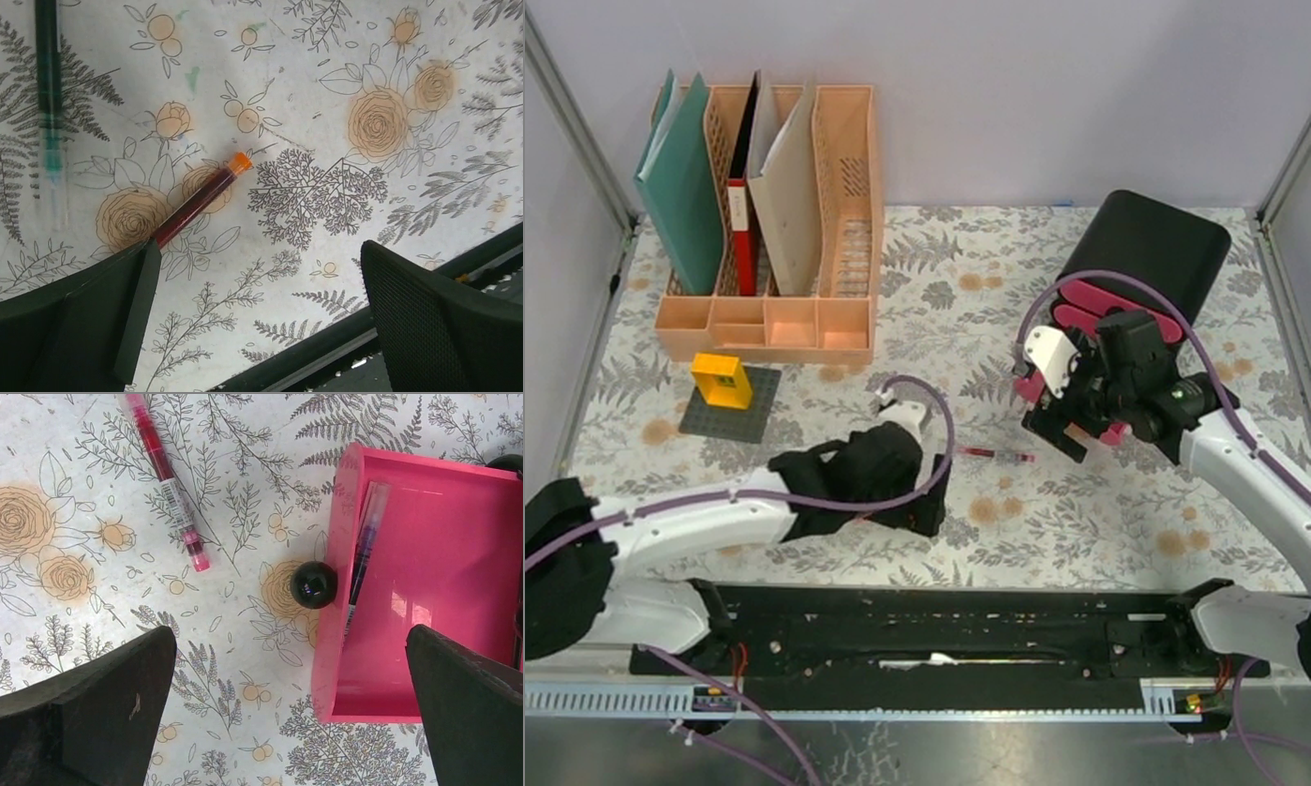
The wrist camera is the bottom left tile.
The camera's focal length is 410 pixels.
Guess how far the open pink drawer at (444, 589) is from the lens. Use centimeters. 29.6
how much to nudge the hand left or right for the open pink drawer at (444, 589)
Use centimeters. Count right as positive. +11.2
